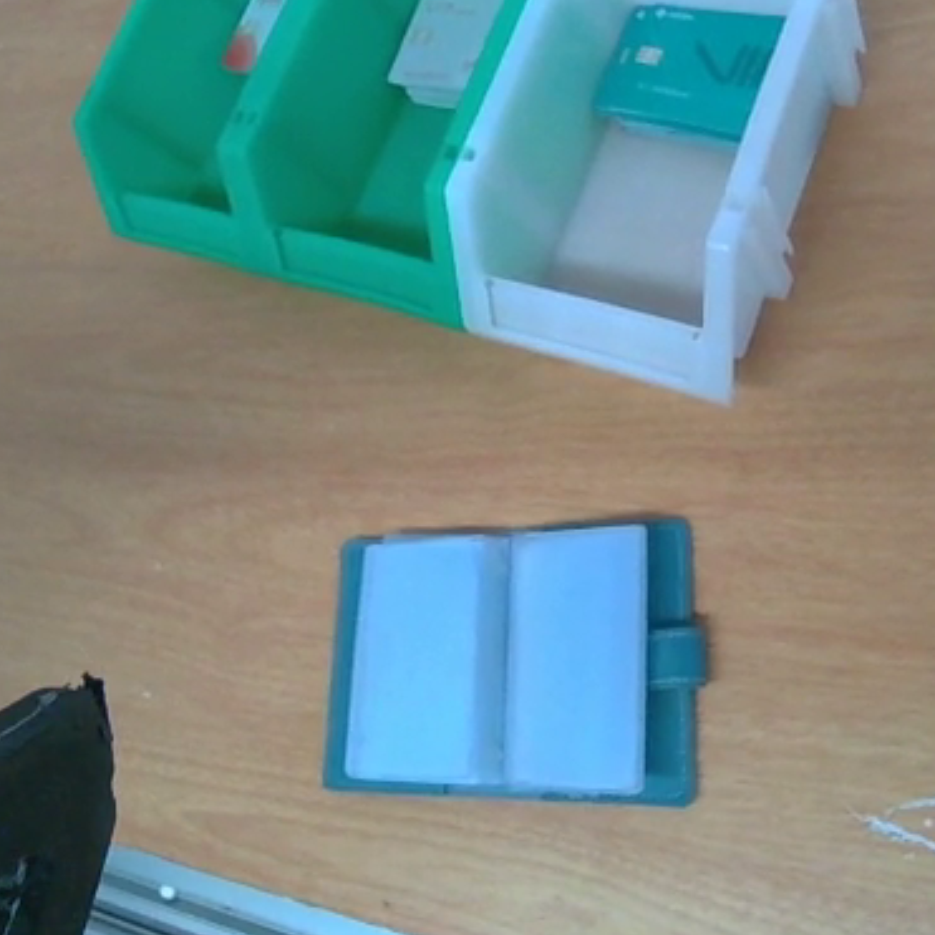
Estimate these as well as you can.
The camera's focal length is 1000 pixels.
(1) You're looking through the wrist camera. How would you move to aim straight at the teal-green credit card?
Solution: Go 50 mm right and 11 mm up.
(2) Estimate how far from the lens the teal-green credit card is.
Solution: It's roughly 423 mm from the lens.
